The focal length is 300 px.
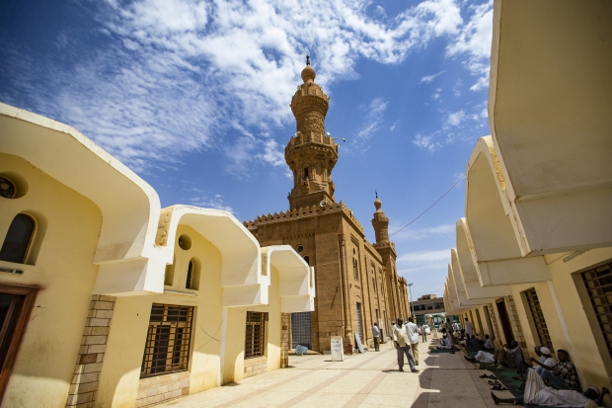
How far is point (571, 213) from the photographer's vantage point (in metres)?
3.38

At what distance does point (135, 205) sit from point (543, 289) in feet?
30.4

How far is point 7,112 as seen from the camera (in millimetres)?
4100

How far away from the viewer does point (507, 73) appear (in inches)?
136

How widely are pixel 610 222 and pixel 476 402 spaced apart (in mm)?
4311

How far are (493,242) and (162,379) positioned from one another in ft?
25.7

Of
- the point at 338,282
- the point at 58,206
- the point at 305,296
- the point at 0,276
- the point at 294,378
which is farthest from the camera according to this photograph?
the point at 338,282

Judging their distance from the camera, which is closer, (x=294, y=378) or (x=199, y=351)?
(x=199, y=351)

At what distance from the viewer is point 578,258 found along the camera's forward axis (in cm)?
543

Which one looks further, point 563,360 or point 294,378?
point 294,378

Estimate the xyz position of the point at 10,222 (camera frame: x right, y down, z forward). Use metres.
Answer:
(-4.67, 0.30, 4.87)

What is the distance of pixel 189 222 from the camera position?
7.89 metres

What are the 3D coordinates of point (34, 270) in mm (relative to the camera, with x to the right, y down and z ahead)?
(-4416, 1075, 5000)

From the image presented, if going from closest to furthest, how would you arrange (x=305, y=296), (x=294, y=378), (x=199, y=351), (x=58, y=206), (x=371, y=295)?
(x=58, y=206)
(x=199, y=351)
(x=294, y=378)
(x=305, y=296)
(x=371, y=295)

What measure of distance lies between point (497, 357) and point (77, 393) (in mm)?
11334

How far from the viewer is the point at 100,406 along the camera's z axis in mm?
5447

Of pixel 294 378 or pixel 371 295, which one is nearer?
pixel 294 378

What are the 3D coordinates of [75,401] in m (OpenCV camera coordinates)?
(-3.80, 3.26, 5.07)

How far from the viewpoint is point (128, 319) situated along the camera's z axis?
20.3ft

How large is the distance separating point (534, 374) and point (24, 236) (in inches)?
366

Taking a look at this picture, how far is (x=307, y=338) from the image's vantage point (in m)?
17.2

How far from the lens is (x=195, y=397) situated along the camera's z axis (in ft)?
23.0

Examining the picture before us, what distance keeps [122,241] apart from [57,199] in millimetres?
1356
